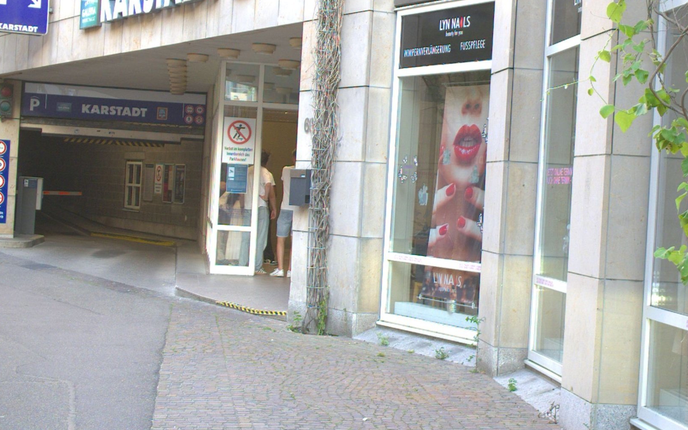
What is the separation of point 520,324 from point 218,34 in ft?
25.4

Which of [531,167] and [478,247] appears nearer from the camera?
[531,167]

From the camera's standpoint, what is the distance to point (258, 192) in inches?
836

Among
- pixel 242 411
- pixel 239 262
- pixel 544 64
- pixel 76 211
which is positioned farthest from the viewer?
pixel 76 211

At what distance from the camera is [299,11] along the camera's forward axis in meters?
16.1

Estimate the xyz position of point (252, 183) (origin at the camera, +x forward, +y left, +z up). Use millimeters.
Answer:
(21204, 1331, 447)

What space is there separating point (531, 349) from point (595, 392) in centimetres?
278

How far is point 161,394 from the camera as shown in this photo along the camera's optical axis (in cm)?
1039

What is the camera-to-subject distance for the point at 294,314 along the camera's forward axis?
1581 cm

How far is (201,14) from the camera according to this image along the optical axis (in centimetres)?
1872

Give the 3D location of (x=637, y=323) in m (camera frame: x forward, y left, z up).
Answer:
(8.74, -1.76, -0.64)

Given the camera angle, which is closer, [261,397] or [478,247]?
[261,397]

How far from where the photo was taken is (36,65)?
25649 millimetres

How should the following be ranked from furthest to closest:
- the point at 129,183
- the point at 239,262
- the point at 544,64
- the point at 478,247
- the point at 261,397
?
the point at 129,183 → the point at 239,262 → the point at 478,247 → the point at 544,64 → the point at 261,397

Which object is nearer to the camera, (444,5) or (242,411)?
(242,411)

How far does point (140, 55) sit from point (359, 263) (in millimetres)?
7739

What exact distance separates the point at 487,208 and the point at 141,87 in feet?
54.1

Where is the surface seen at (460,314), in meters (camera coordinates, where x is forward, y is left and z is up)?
(13.55, -1.08, -0.92)

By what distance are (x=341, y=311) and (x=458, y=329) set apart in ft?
6.09

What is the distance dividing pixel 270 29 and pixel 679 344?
352 inches

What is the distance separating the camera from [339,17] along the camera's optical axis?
48.7 feet

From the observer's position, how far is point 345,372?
11922mm

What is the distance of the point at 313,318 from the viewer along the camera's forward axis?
15.4 metres
